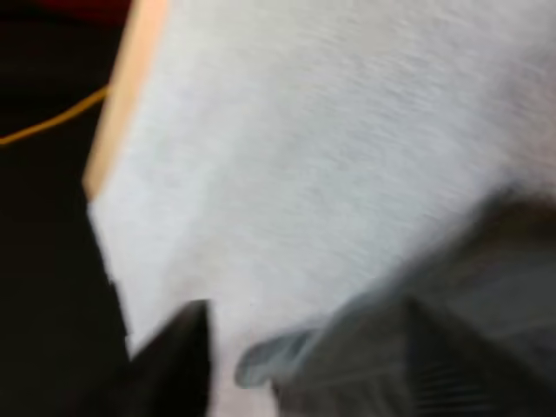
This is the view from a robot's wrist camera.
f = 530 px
The camera sees the spot at pixel x=339, y=188 at a depth of 30 cm.
The spot at pixel x=318, y=201 sits 32 cm from the camera.
Of the spot at pixel x=309, y=254 and the spot at pixel x=205, y=76, the more remote from the camera is the spot at pixel x=205, y=76.
The scene depth at the spot at pixel x=444, y=202 is 24 cm.
